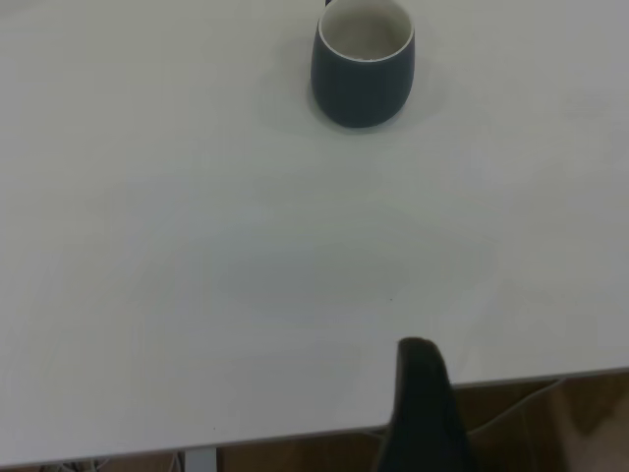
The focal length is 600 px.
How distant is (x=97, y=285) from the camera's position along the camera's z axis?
49.4cm

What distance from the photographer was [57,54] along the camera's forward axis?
599mm

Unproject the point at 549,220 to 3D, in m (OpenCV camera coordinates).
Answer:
(0.195, -0.019, 0.517)

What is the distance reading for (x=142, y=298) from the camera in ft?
1.61

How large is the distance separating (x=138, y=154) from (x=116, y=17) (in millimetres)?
172

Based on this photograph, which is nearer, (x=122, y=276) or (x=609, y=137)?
(x=122, y=276)

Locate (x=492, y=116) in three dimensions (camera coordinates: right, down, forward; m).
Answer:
(0.160, -0.118, 0.565)

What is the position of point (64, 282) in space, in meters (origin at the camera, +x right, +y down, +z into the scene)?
(-0.210, 0.032, 0.496)

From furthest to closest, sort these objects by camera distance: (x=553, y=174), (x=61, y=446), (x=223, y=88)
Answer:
(x=223, y=88), (x=553, y=174), (x=61, y=446)

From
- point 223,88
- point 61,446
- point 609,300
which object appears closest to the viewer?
point 61,446

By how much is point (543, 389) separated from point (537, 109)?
0.92 meters

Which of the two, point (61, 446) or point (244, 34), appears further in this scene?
point (244, 34)

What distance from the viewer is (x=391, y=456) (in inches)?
3.42

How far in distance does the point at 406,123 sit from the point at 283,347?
0.24 m

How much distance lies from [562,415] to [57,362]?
3.705 ft

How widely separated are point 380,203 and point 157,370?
0.755 feet

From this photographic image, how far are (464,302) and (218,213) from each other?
22.0cm

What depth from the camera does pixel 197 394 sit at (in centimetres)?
45.7

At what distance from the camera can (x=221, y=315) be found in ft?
1.58

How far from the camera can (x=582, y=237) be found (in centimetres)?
51.0

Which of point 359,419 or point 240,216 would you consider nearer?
point 359,419

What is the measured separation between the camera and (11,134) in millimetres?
558

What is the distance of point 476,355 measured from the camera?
1.536ft
